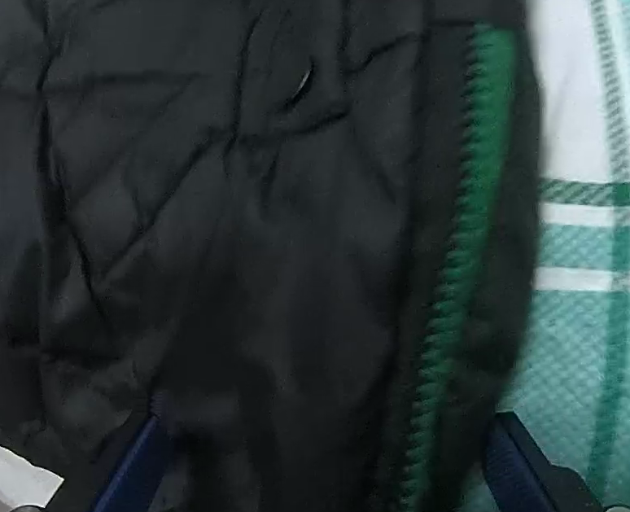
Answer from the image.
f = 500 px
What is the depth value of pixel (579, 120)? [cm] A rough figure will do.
12cm
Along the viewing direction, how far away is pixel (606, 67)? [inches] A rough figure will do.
5in
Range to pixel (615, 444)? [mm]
96mm
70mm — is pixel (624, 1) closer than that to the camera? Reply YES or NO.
NO
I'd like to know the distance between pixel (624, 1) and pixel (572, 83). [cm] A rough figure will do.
5cm
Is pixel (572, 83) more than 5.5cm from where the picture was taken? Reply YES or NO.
YES
